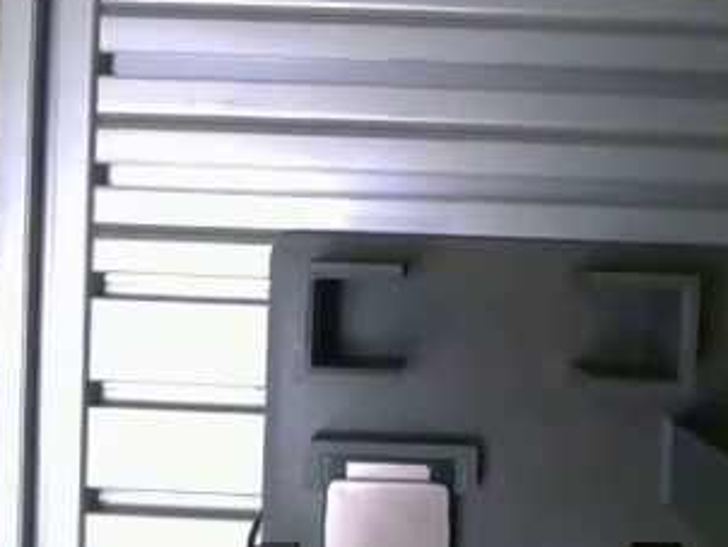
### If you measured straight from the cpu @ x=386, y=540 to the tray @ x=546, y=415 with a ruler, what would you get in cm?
7.0

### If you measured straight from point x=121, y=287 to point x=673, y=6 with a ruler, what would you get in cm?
22.1

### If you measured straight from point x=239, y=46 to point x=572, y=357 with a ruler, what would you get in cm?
16.1

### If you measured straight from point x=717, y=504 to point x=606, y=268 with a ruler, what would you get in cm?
9.1

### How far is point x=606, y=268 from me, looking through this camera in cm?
33.3

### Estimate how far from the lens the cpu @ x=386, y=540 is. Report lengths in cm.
32.3

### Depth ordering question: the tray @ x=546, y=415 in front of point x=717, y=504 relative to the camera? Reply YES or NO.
NO

